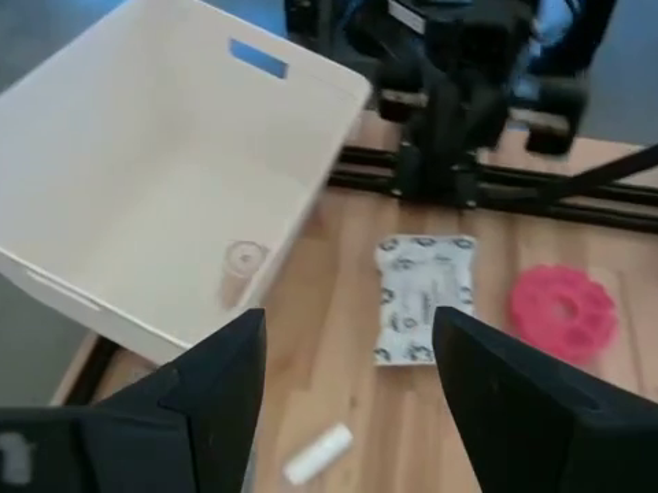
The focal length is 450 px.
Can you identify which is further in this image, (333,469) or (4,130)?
(333,469)

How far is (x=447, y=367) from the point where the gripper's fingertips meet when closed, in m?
0.024

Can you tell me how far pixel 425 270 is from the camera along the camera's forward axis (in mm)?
559

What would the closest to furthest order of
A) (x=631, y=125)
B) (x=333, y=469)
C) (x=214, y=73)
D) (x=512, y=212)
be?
(x=333, y=469) → (x=214, y=73) → (x=512, y=212) → (x=631, y=125)

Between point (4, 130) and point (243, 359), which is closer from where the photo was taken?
point (243, 359)

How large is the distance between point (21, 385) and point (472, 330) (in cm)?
168.3

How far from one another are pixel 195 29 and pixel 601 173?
55.8 centimetres

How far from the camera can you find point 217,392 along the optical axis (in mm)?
67

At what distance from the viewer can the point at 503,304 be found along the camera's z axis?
0.585m

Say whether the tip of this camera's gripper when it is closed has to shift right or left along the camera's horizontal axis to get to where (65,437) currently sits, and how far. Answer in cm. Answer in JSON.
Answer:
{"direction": "left", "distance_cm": 2.7}

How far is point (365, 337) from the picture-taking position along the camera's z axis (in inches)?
21.91

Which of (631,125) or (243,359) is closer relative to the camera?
(243,359)

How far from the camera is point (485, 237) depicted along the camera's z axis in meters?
0.649

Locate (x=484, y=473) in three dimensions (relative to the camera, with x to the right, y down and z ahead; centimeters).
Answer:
(2.8, 4.2, 8.1)

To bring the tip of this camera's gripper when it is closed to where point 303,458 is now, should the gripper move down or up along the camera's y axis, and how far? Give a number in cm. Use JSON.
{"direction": "down", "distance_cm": 19.9}

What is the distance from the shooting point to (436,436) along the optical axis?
49.0 centimetres

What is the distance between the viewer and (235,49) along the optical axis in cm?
56.3

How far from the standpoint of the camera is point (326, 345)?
21.65 inches

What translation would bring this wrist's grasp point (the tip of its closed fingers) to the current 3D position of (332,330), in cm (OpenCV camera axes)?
(-0.2, 8.6, 45.2)

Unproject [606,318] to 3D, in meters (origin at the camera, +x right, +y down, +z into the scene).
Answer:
(0.339, 0.088, 0.550)

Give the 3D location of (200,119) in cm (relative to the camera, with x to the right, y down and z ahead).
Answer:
(-18.9, -18.7, 64.9)

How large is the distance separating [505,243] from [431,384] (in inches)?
9.58

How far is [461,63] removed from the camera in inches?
16.29

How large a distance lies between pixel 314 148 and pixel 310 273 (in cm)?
17.0

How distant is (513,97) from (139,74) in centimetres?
43.6

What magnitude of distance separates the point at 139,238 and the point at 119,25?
10.21 inches

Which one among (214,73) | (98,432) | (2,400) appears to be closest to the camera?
(98,432)
